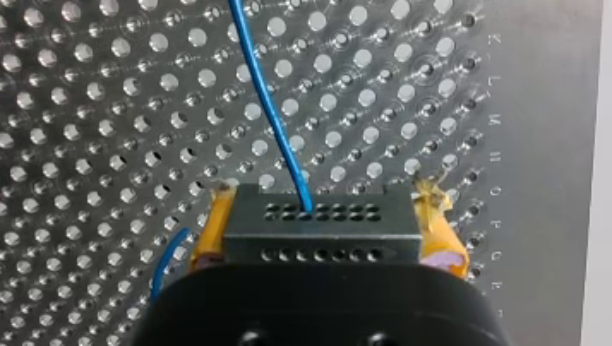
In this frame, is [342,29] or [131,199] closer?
[342,29]

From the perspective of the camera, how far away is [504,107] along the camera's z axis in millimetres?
285

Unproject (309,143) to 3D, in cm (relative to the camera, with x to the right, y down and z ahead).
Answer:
(0.2, -1.8, 30.3)

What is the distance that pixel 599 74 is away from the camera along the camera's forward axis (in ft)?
0.904

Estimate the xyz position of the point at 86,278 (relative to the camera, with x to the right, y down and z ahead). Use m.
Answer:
(-0.148, 0.071, 0.353)

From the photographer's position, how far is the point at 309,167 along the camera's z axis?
1.015 ft

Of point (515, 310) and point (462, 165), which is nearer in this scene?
point (462, 165)

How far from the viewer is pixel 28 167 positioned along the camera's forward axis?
0.327 meters

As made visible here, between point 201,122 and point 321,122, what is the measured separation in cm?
7.0

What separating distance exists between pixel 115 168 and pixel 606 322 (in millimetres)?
348

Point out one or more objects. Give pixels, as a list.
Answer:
- connector [318, 223]

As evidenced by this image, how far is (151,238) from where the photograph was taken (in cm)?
33.7

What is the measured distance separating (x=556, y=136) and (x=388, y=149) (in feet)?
0.309

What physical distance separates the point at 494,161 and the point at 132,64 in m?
0.214

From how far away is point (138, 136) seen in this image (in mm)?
312

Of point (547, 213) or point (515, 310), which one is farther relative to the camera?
point (515, 310)

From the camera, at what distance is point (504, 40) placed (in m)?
0.273

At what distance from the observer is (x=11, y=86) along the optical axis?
30.9 cm
